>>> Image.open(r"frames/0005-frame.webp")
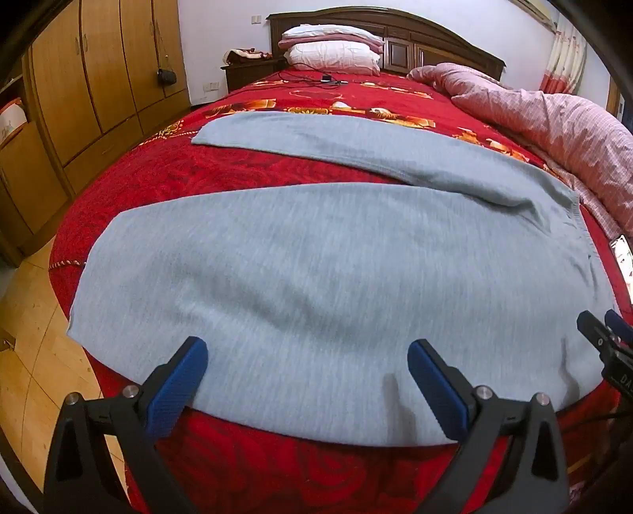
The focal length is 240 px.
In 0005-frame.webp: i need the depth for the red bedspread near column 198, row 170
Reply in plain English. From the lens, the red bedspread near column 198, row 170 is about 22.0 cm away.
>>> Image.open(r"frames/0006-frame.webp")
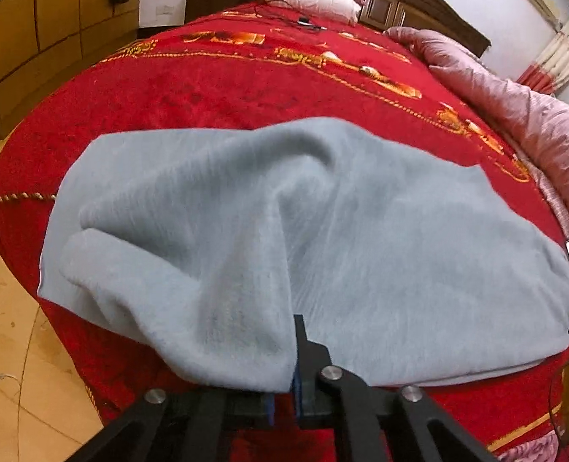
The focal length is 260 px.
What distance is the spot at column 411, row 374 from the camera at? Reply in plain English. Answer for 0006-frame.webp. The distance from the camera to the spot at column 411, row 374 comes out to 11.4 cm.
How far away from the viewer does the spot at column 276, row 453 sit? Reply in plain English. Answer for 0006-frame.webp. The distance from the camera to the spot at column 276, row 453 comes out to 8.3 cm.
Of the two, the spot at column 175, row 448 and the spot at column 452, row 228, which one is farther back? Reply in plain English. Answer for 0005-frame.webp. Of the spot at column 175, row 448 and the spot at column 452, row 228, the one farther from the camera is the spot at column 452, row 228.
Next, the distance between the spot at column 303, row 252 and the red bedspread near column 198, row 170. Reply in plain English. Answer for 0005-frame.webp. Between the spot at column 303, row 252 and the red bedspread near column 198, row 170, the distance is 16.2 cm.
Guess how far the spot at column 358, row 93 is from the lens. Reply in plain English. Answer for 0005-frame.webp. From the lens, the spot at column 358, row 93 is about 54.6 cm away.
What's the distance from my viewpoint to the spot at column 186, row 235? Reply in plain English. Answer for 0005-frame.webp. The range from the camera to the spot at column 186, row 235 is 15.5 cm.
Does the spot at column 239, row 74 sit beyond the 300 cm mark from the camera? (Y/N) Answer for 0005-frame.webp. N
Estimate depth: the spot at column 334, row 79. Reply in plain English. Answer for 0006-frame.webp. Measured from the camera, the spot at column 334, row 79 is 31.1 cm away.
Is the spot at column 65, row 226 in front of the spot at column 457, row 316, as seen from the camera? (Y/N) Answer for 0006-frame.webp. Y
